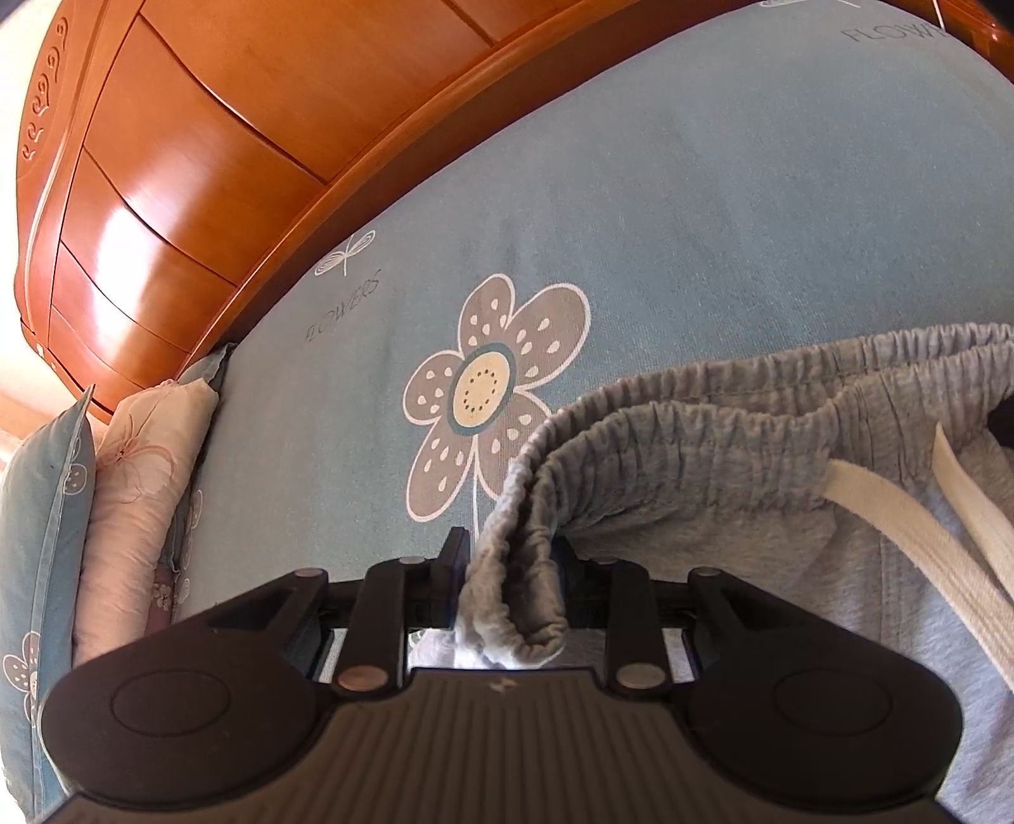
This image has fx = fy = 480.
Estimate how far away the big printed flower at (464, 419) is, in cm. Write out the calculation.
Physical size ≈ 15.5 cm
Edge pixels: (407, 509), (550, 286)
Size in pixels = √((550 - 407)² + (509 - 286)²) = 265 px
Distance from the camera = focal length × physical size / size in pixels = 480 × 15.5 / 265 = 28.1 cm
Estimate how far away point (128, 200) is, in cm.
47.4
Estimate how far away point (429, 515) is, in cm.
26.0
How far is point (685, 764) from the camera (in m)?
0.04
